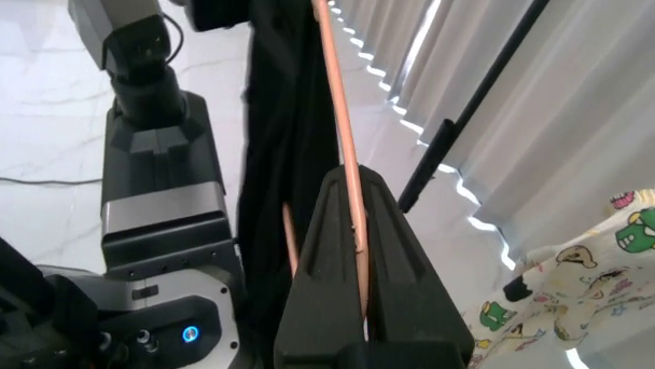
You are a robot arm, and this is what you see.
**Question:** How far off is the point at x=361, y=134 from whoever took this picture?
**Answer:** Close to 190.7 centimeters.

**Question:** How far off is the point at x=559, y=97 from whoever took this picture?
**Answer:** Close to 125.4 centimeters.

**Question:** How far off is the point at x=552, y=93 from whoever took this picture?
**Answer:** Close to 127.6 centimeters.

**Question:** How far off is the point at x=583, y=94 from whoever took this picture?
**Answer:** Close to 116.1 centimeters.

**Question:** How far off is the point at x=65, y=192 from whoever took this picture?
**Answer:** Close to 113.5 centimeters.

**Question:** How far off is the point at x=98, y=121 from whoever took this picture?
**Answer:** Close to 136.5 centimeters.

